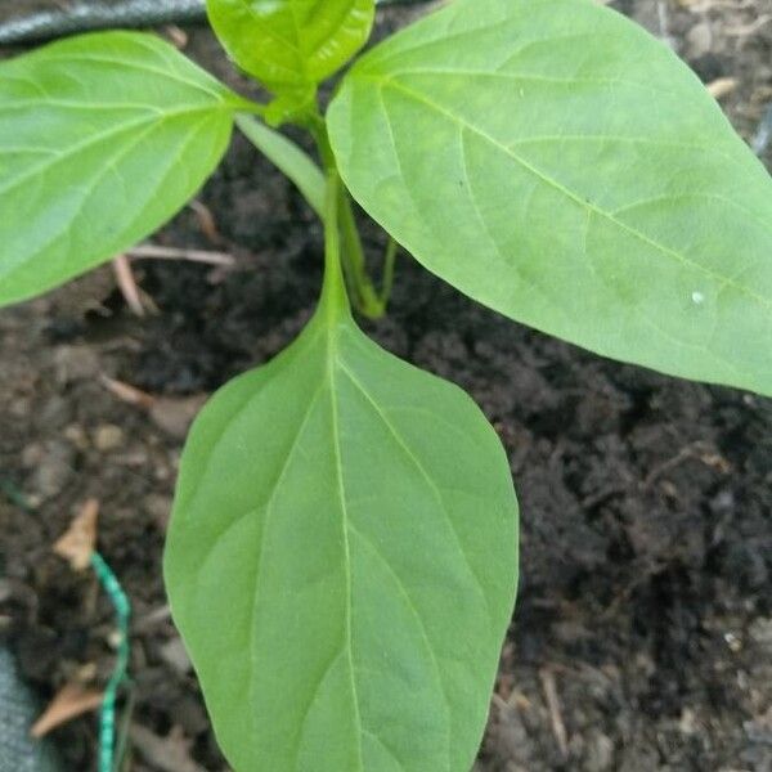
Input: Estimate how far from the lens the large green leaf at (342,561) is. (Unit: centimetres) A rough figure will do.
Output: 25
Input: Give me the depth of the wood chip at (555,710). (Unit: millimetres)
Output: 304
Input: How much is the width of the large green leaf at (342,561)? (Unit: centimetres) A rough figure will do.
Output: 6
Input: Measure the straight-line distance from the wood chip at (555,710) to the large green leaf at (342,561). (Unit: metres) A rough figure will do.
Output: 0.08
